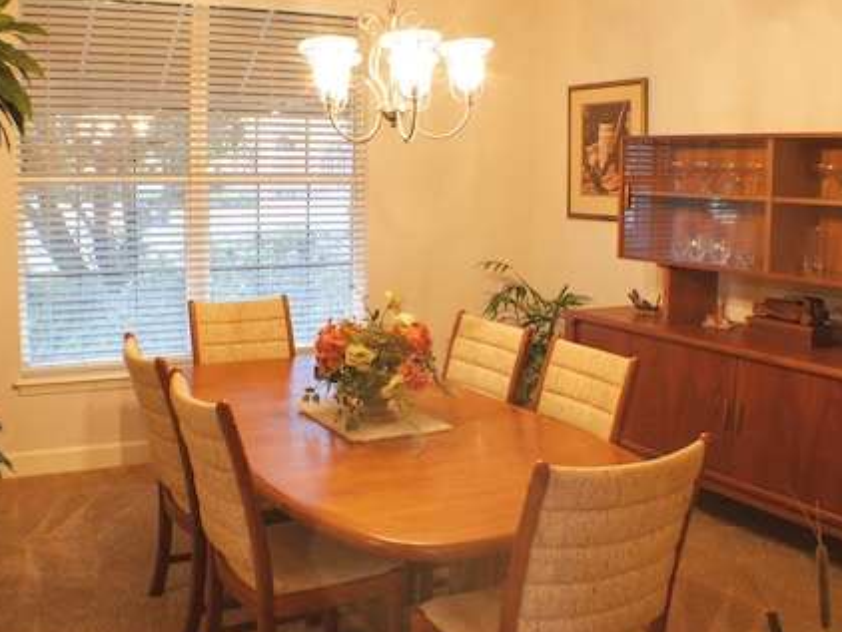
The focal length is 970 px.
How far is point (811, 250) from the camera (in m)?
3.998
